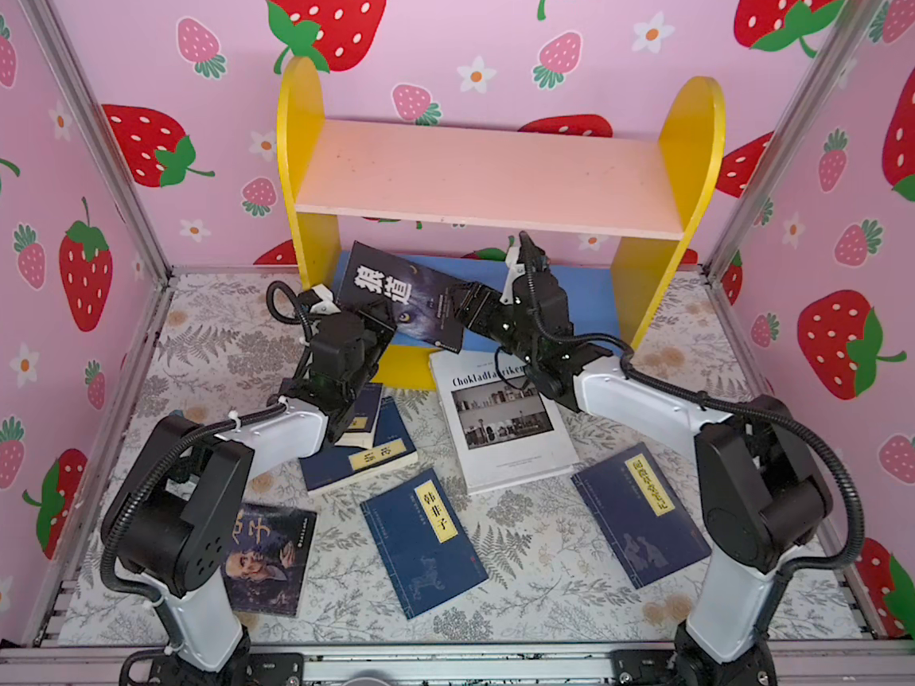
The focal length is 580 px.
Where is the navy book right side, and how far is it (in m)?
(628, 496), 0.906 m
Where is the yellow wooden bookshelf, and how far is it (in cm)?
(332, 171), 79.3 cm
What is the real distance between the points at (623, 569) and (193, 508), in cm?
64.8
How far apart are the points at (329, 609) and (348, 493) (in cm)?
17.3
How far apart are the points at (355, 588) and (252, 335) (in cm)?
52.1
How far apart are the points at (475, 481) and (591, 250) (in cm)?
60.5
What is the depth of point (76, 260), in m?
0.974
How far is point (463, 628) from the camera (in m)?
0.800
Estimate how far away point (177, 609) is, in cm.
54.7
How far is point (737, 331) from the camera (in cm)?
120.1
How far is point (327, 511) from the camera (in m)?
0.910
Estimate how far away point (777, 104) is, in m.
0.996
